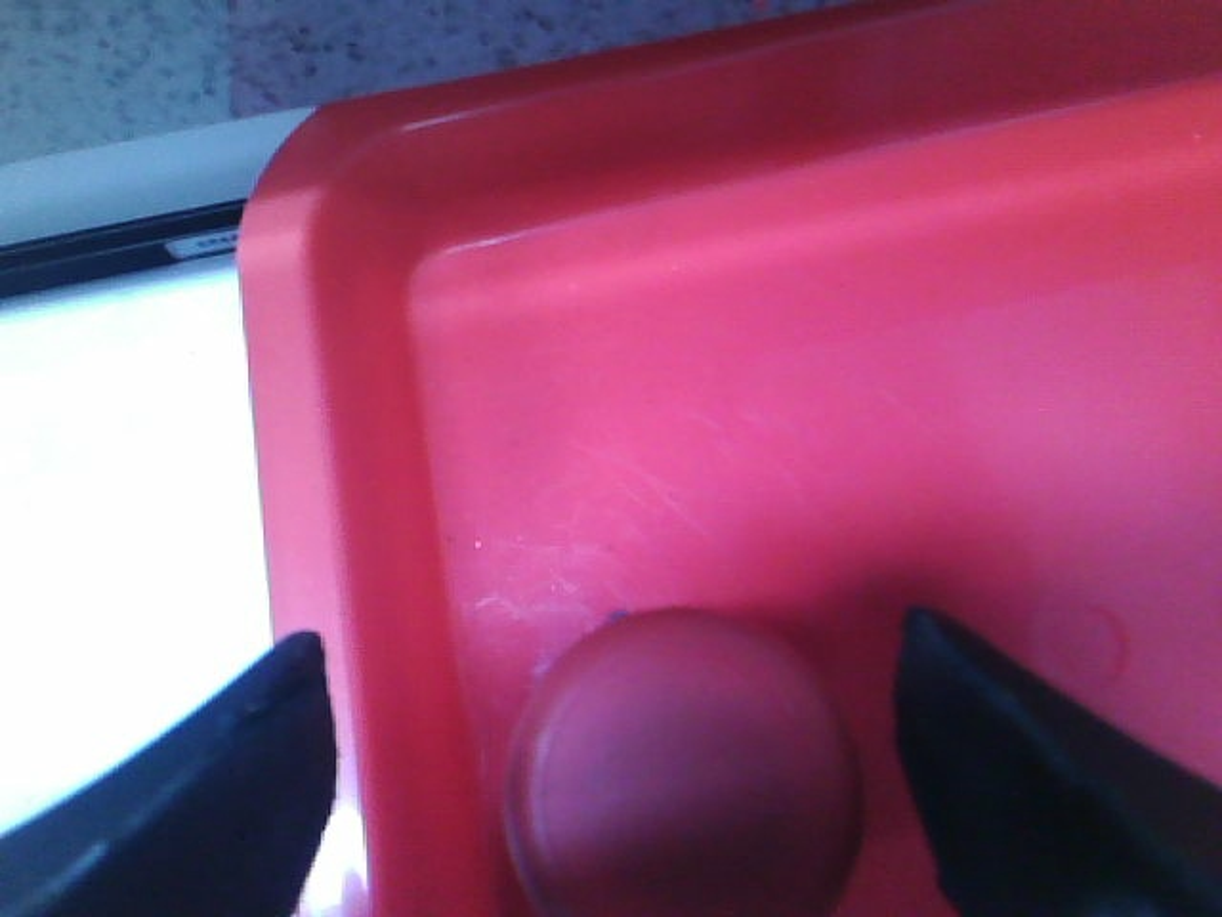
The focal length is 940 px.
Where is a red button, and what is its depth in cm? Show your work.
Location: (682, 765)
Endpoints: (510, 763), (858, 763)
Size in the image = 858 - 510 = 348 px
Real size ≈ 3.7 cm
Distance from the camera = focal length * real size / size in the image = 940 * 3.7 / 348 = 10.0 cm
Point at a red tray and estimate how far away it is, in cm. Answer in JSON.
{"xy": [802, 365], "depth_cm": 18.9}
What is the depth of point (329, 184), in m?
0.18
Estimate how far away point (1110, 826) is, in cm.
7.0
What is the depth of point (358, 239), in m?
0.18
